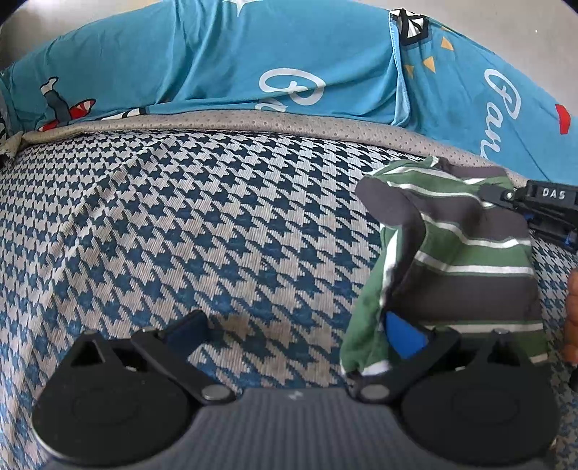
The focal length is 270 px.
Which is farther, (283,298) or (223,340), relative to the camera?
(283,298)

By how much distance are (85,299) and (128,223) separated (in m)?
0.070

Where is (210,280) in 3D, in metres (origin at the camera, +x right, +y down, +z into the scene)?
(-0.054, 0.020, 0.164)

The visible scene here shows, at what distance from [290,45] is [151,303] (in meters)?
0.300

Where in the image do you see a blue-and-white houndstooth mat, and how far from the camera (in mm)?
[202, 224], 191 mm

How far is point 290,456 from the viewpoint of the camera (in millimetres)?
40

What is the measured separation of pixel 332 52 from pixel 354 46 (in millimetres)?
28

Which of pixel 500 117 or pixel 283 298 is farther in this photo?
pixel 500 117

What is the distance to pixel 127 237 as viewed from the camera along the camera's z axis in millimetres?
176

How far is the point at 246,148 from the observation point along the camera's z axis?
25.6 centimetres

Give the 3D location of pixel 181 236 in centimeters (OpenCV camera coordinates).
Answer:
(-8.2, -0.9, 18.3)

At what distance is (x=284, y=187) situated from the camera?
0.727 ft

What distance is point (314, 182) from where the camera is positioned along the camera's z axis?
0.751ft

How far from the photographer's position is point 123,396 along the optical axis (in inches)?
1.98

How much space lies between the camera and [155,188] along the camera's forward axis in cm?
20.9

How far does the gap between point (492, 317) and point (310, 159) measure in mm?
210

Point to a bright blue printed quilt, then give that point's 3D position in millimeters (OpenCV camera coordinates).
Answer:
[289, 65], at (-7, -214, 263)

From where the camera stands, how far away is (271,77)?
27.2 cm

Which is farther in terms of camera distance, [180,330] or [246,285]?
[246,285]
